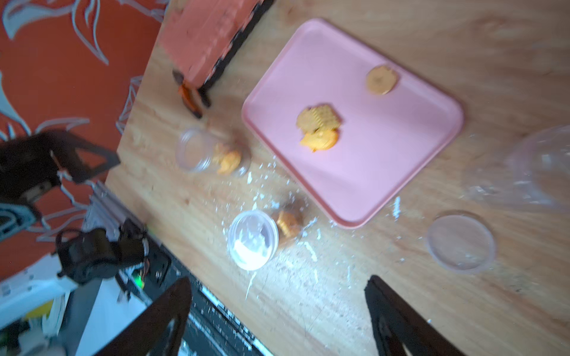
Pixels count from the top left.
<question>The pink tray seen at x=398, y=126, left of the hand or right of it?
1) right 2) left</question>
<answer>1</answer>
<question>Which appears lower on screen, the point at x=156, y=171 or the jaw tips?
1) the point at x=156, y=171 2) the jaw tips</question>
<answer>2</answer>
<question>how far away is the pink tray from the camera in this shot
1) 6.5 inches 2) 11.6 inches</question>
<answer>2</answer>
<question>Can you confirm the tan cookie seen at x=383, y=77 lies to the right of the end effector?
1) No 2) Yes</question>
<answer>2</answer>
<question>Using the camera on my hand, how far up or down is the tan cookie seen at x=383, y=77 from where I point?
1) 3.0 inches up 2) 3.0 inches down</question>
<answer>1</answer>
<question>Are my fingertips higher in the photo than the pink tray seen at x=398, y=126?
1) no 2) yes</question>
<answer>1</answer>
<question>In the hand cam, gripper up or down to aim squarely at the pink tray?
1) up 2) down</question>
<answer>1</answer>
